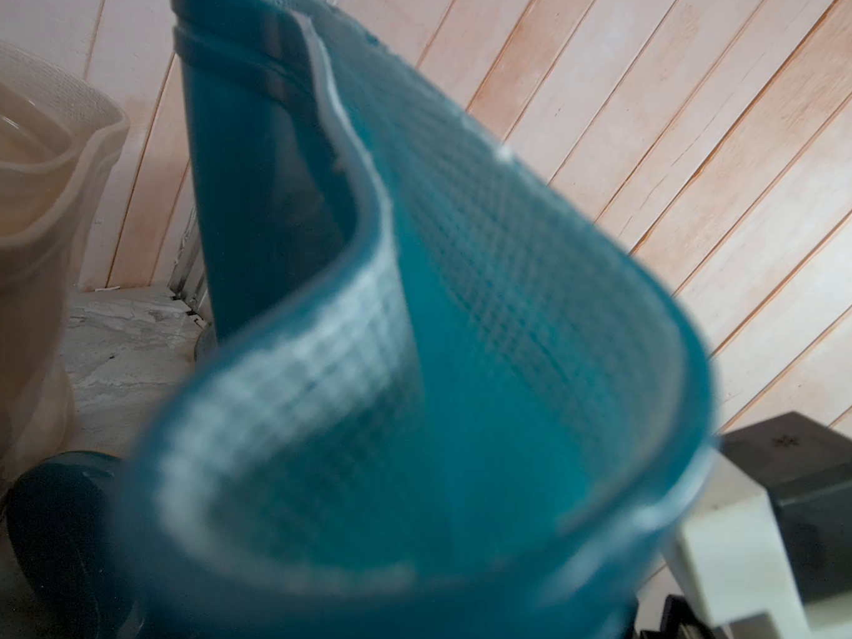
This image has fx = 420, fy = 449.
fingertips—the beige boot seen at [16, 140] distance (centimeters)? 23.2 cm away.
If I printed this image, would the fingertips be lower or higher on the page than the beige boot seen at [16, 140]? In the image, the fingertips appear lower than the beige boot seen at [16, 140].
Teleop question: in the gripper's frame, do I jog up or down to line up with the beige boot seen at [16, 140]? Shift up.
